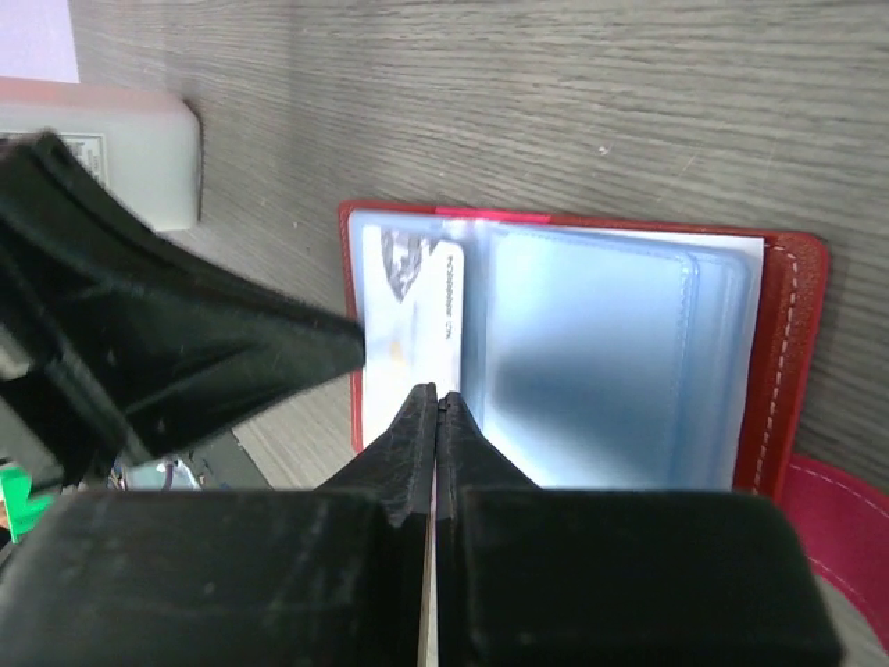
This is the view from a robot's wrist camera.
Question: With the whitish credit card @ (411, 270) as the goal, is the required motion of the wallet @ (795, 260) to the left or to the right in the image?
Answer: left

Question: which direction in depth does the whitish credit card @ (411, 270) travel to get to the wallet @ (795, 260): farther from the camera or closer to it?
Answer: closer

